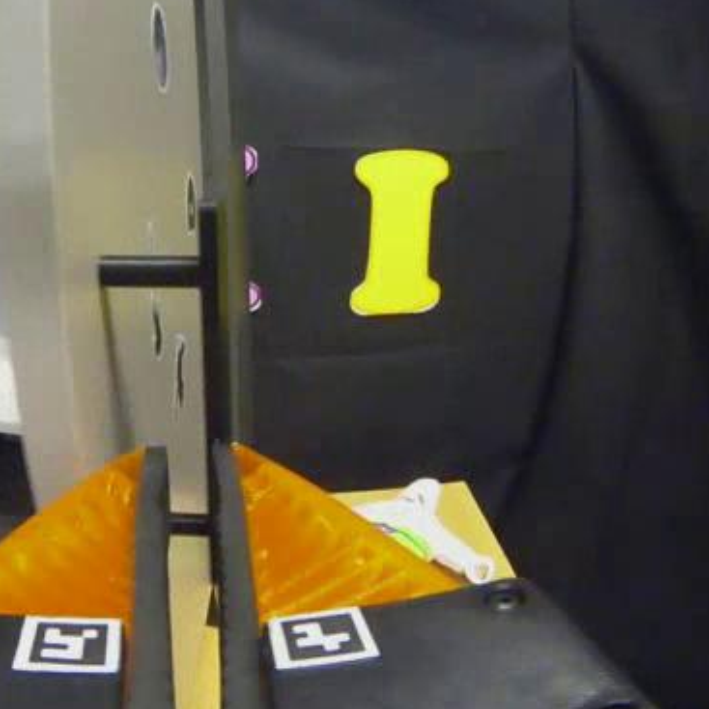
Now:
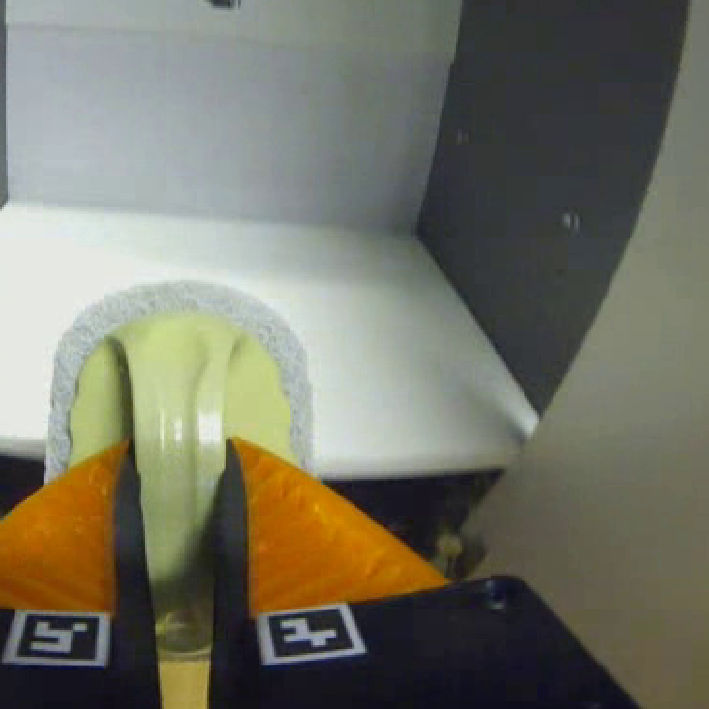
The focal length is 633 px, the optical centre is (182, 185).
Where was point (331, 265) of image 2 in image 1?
hidden
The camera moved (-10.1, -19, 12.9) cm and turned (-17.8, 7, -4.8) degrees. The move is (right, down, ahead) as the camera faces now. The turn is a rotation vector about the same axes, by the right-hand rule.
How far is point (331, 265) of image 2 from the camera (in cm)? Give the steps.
In image 1: hidden, so can't triangulate
Estimated depth ≈ 45.9 cm
